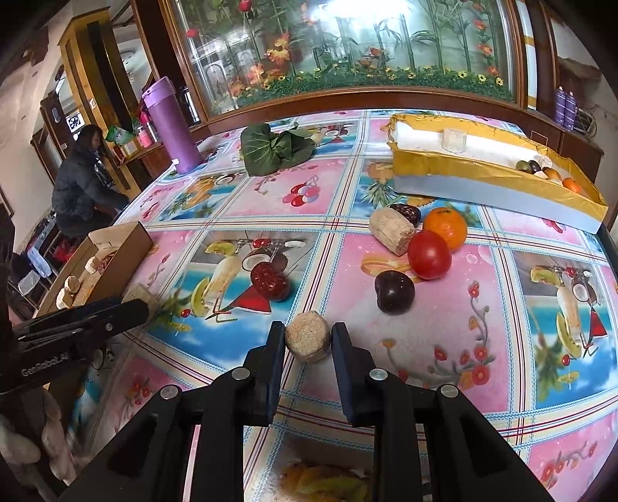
Quick sanity check: point (415, 223) more than 14 in out from the camera?

no

What's the depth to point (323, 97) (inches)?

36.3

Which one's nearer, point (239, 280) or point (312, 135)?

point (239, 280)

Give the range difference of point (316, 158) relative to point (330, 179). In inches, please.

2.0

I'd like the distance from the camera to point (466, 328). In inches, please.

4.5

